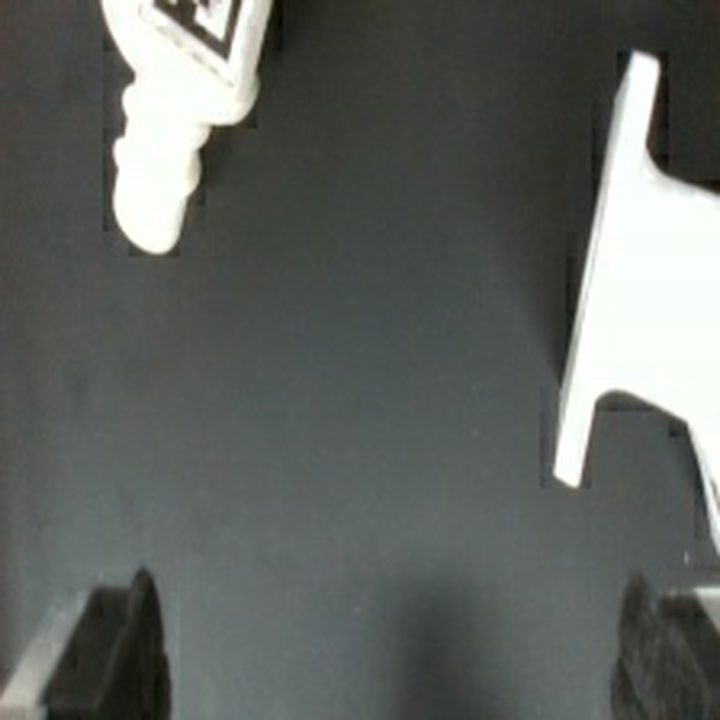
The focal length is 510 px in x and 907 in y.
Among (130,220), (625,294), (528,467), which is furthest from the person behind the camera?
(528,467)

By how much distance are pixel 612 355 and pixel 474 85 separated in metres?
0.066

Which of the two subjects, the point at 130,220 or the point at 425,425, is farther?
the point at 425,425

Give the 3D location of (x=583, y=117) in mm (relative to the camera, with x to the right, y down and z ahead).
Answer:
(69, -42, 162)

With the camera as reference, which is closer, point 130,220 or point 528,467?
point 130,220

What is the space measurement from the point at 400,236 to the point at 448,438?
0.044m

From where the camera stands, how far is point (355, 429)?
0.184 meters

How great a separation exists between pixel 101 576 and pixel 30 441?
4.0 cm

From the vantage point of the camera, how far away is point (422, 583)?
189 millimetres

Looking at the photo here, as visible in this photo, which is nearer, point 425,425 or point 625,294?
point 625,294

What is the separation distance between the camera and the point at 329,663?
0.198 meters

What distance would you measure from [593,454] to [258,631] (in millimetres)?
129

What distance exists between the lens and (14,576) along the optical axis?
209mm

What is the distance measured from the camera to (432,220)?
17.2 cm

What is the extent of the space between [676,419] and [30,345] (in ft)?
0.765

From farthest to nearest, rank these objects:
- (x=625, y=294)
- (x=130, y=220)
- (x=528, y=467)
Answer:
1. (x=528, y=467)
2. (x=130, y=220)
3. (x=625, y=294)

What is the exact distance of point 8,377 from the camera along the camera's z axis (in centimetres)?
19.7

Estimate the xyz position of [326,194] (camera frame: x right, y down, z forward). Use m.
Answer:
(-0.013, -0.031, 0.175)

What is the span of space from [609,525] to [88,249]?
19.4cm

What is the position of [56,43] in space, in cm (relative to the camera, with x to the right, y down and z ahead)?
(-10.8, -6.1, 17.8)

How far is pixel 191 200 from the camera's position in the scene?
18.0 centimetres

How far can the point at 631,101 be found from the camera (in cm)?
10.9

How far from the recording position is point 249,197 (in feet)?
0.583
